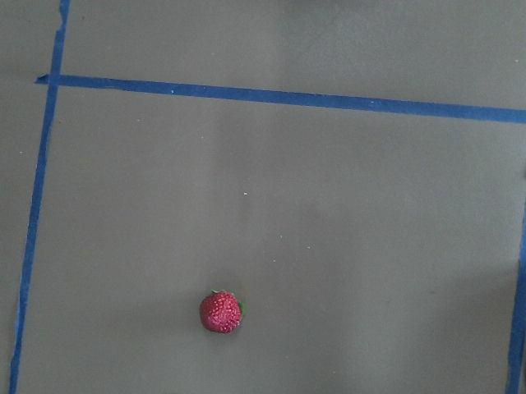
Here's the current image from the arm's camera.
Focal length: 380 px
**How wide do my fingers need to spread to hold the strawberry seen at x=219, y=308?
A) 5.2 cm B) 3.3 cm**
B) 3.3 cm

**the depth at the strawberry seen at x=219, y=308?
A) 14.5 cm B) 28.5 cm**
B) 28.5 cm

